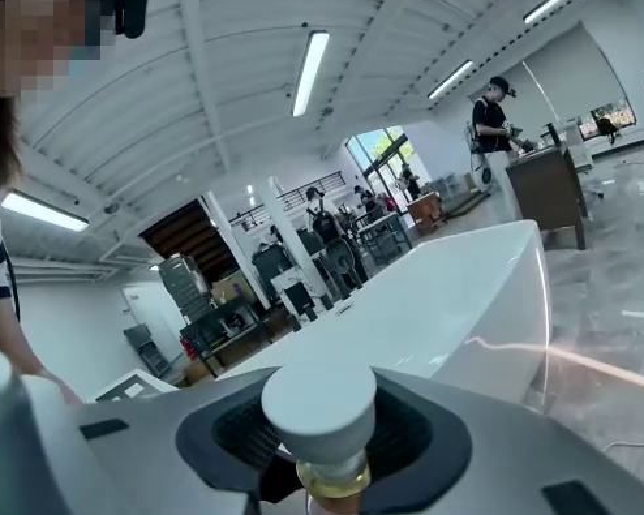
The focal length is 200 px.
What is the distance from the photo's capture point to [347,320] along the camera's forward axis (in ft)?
2.988

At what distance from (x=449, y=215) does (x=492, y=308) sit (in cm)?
421.6

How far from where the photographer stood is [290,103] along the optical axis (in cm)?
233.3

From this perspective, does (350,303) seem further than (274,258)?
No

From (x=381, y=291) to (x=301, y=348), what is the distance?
1.634 ft

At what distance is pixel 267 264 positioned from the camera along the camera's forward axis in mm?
3179

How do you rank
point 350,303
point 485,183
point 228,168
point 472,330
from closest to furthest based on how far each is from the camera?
point 472,330 < point 350,303 < point 485,183 < point 228,168

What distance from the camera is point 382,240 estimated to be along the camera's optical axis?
3472 mm

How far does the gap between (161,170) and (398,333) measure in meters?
3.234

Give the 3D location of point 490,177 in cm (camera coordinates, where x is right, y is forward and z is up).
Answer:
(178.7, 166.2, 88.7)

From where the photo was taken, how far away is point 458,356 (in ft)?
1.031

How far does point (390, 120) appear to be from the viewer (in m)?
3.843

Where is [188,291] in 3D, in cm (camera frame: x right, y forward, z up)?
(-210.0, 272.8, -50.1)

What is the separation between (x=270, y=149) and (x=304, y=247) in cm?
176.5

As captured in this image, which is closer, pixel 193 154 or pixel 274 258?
pixel 193 154

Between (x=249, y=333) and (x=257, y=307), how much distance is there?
0.603 meters

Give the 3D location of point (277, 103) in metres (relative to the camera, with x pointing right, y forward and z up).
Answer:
(-0.585, 2.226, 2.018)

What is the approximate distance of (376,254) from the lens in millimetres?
3453

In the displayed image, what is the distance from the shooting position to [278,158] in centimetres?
312.3

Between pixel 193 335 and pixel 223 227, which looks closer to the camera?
pixel 193 335

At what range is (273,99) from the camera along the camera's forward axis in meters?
2.126

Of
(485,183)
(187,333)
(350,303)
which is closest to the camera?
(350,303)

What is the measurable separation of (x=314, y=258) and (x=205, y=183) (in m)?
2.113
